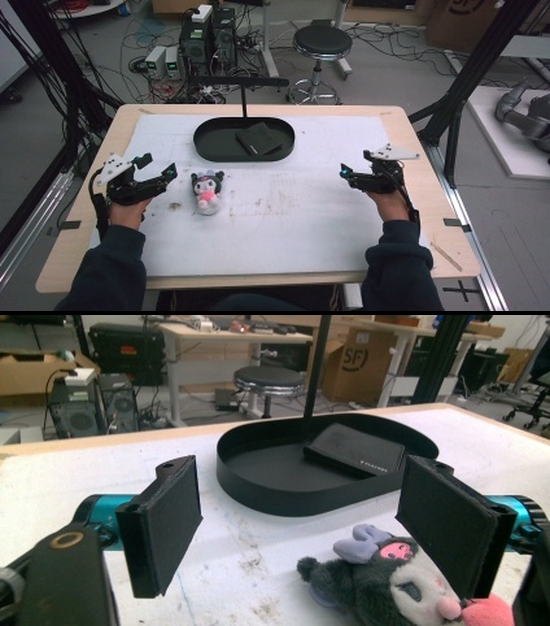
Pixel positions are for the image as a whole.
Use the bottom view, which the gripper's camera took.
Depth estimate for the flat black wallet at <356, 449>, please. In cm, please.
36.6 centimetres
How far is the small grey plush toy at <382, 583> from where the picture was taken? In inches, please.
6.3 inches
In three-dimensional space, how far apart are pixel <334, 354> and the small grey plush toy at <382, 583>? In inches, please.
104.5 inches
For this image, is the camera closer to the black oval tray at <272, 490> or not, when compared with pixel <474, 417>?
yes
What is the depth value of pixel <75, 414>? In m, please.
1.205 metres
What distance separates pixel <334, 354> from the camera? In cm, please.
252.5 centimetres
